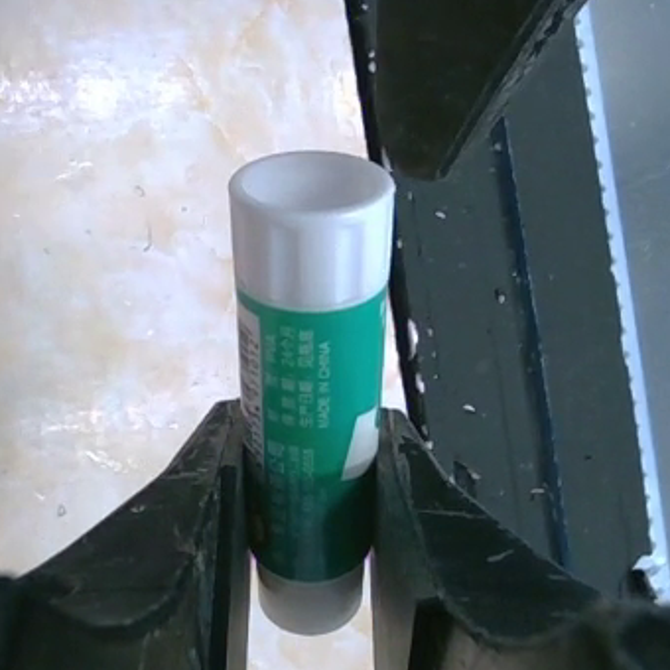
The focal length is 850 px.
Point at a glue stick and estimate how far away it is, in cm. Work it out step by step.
Position in the image: (310, 196)
Edges: (243, 393), (379, 393)
Size in pixels = 379 − 243 = 136 px
True size ≈ 1.7 cm
Depth = focal length × true size ÷ size in pixels = 850 × 1.7 ÷ 136 = 10.6 cm
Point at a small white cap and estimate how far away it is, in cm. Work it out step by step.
Position in the image: (310, 609)
Edges: (261, 601), (362, 599)
Size in pixels = √((362 − 261)² + (601 − 599)²) = 101 px
True size ≈ 1.5 cm
Depth = focal length × true size ÷ size in pixels = 850 × 1.5 ÷ 101 = 12.6 cm
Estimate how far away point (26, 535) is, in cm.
25.0
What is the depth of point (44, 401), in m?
0.256
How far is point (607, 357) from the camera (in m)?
0.376
